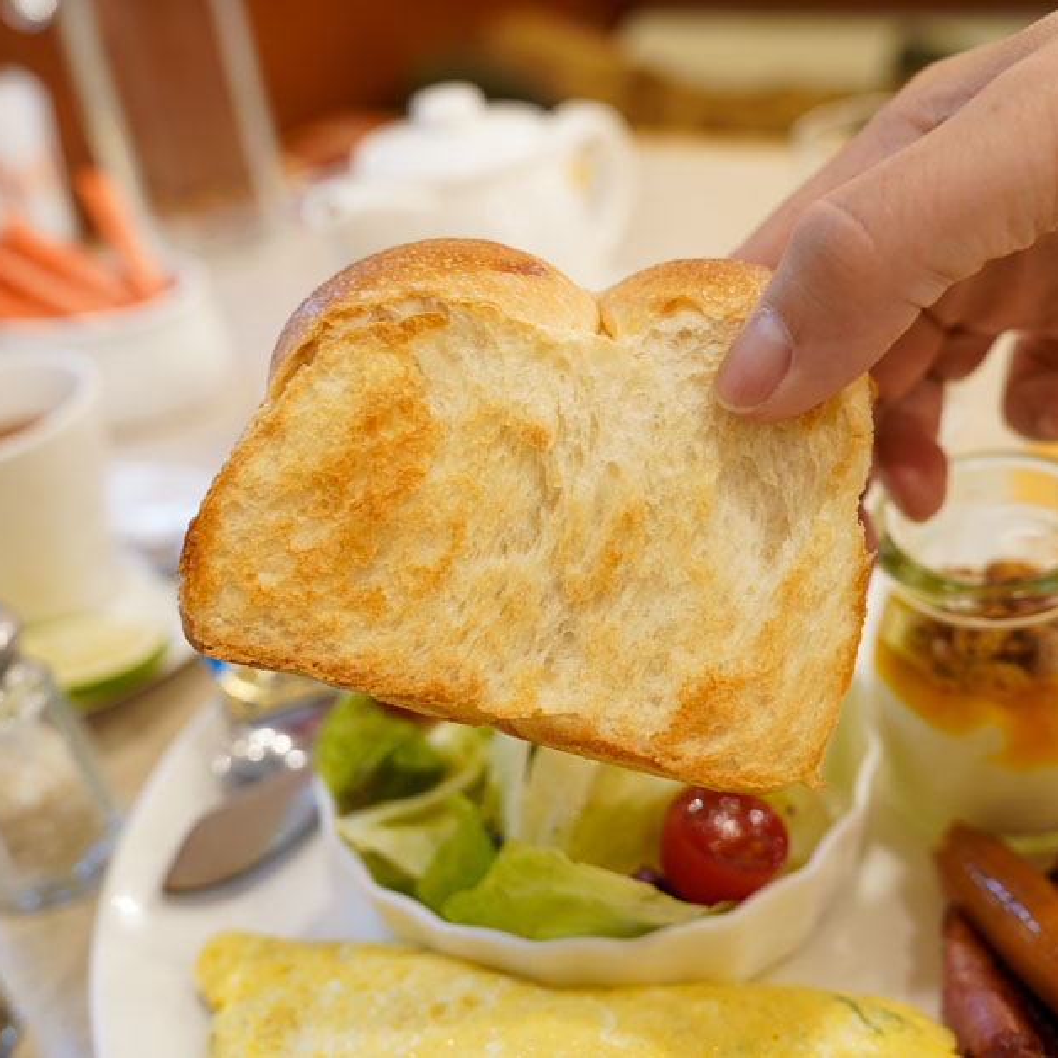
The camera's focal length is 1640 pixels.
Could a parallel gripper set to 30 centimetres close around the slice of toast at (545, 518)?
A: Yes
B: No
A: Yes
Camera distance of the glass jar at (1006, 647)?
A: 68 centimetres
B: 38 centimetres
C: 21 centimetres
B: 38 centimetres
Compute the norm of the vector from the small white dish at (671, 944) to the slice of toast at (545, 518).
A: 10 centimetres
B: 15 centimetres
A: 10 centimetres
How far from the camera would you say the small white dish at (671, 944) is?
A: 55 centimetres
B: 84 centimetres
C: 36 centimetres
C: 36 centimetres
